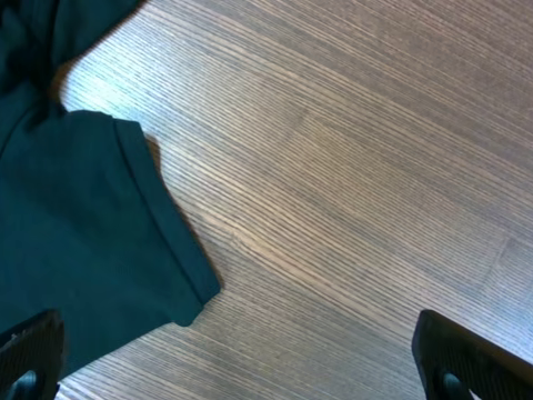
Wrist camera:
fingertips → the dark garment at column 36, row 226 (m)	0.16
